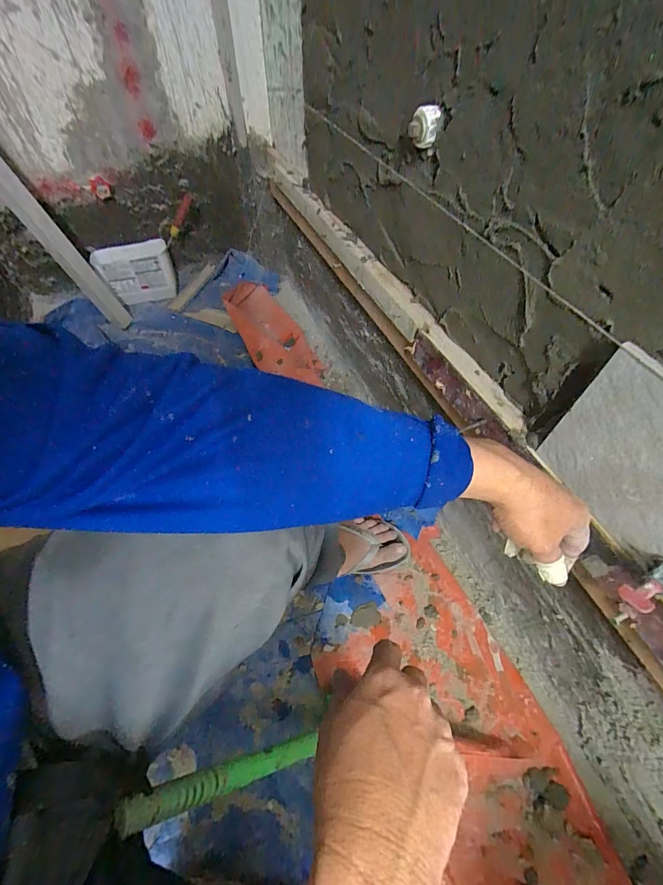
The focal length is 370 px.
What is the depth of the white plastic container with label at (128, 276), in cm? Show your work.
Edge pixels: (93, 268), (169, 254)
Physical span ≈ 23.6 cm
Span in pixels = √((169 - 93)² + (268 - 254)²) = 77 px
Distance = focal length × physical span / span in pixels = 370 × 23.6 / 77 = 113.4 cm
